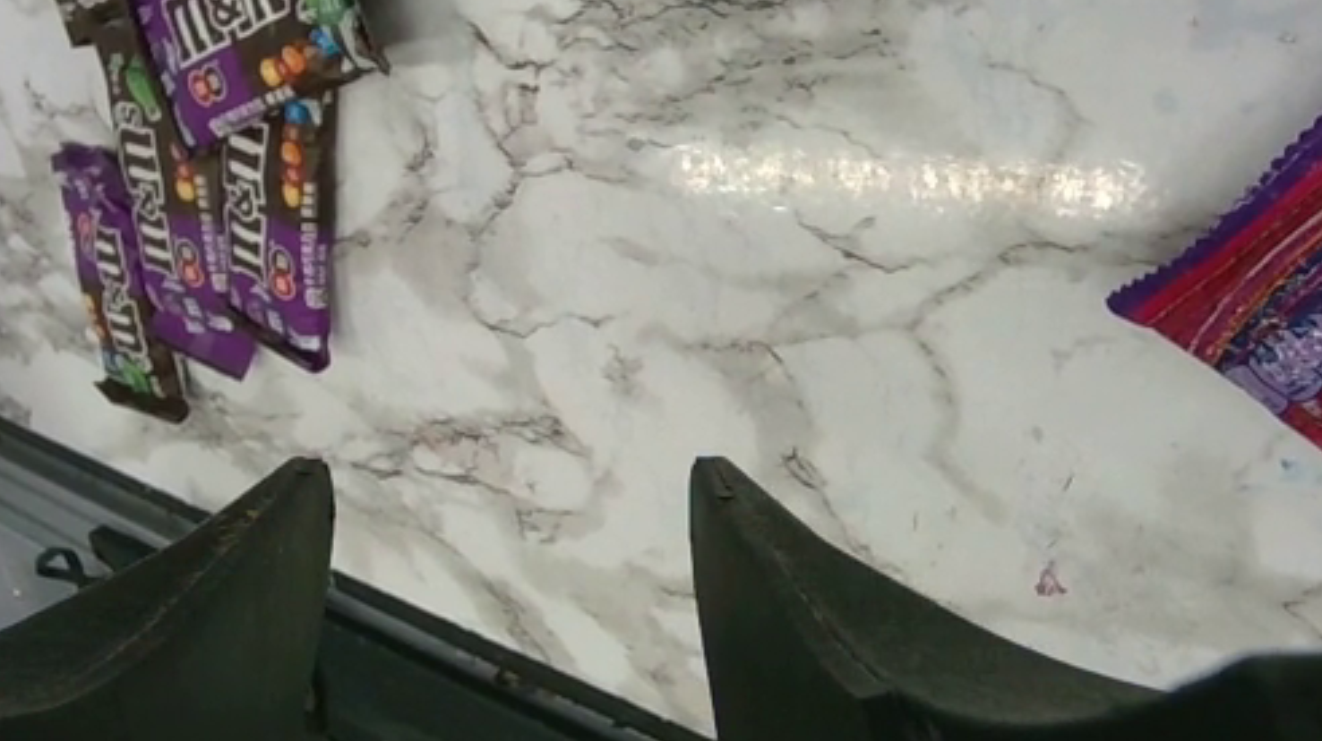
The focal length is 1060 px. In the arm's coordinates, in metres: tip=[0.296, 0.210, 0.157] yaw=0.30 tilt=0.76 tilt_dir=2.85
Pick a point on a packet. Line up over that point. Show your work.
Packet: at (1285, 299)
Where the gripper would land: (896, 205)
Error right in the picture ≈ 0.081 m
Error up in the picture ≈ 0.004 m
Picture right, in the arm's axes = (cos(yaw), sin(yaw)) = (cos(0.30), sin(0.30)) = (0.955, 0.296)
Picture up, in the arm's axes = (-sin(yaw), cos(yaw)) = (-0.296, 0.955)
Move = error right × picture right + error up × picture up = 0.081 × (0.955, 0.296) + 0.004 × (-0.296, 0.955) = (0.076, 0.028) m
Target = tip + move = (0.296, 0.210) + (0.076, 0.028) = (0.372, 0.238) m
Length of the move = √(0.076² + 0.028²) = 0.081 m
Already lined up (within 0.02 m)? 0.081 ≥ 0.02, so no
